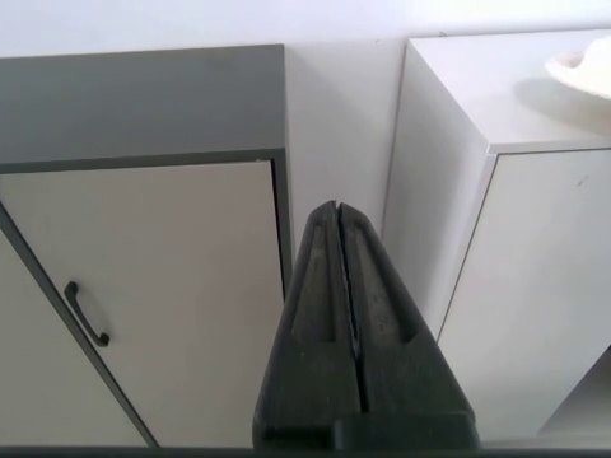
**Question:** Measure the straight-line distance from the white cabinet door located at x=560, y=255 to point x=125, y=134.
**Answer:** about 47.4 cm

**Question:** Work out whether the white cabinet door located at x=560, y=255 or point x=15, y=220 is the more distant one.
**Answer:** the white cabinet door located at x=560, y=255

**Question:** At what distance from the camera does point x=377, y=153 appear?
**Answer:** about 69.6 cm

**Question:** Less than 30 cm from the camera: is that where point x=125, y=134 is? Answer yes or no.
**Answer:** no

